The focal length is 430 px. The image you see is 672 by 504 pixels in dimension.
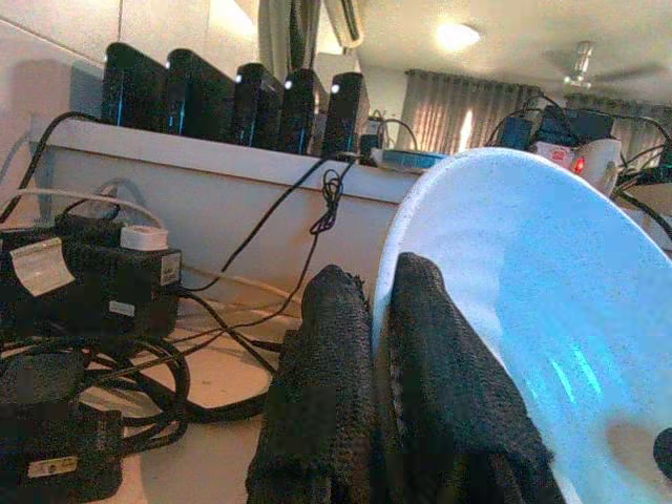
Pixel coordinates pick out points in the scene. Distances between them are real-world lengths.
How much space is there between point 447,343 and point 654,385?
137mm

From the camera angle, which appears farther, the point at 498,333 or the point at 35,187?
the point at 35,187

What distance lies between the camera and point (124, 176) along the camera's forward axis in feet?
1.756

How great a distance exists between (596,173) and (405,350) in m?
0.489

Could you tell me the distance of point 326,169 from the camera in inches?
18.88

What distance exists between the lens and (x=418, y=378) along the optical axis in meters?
0.063

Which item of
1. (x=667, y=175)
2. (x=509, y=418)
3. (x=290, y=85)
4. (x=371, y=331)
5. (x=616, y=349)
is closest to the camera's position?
(x=509, y=418)

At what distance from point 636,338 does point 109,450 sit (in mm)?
295

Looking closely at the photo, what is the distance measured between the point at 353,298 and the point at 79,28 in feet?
2.188

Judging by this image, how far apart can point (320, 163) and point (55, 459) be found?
35.2 centimetres

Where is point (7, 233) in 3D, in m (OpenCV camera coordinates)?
(-0.314, -0.023, 0.401)

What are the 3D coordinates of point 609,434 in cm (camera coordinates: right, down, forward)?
(9.9, 6.4, 15.3)

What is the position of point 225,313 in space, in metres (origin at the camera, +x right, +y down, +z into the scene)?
(-0.135, 0.068, 0.511)

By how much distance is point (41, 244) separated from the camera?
391 mm

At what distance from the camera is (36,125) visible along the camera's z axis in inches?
20.19

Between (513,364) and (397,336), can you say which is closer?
(397,336)

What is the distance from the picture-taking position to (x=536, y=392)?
16.4 cm

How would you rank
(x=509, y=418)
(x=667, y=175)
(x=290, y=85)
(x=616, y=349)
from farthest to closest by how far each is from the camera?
(x=290, y=85), (x=667, y=175), (x=616, y=349), (x=509, y=418)

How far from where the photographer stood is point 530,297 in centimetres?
17.2

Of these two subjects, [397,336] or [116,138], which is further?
[116,138]

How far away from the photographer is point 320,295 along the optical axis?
80mm

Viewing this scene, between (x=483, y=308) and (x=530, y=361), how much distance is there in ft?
0.092

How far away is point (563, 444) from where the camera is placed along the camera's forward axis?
0.154 metres
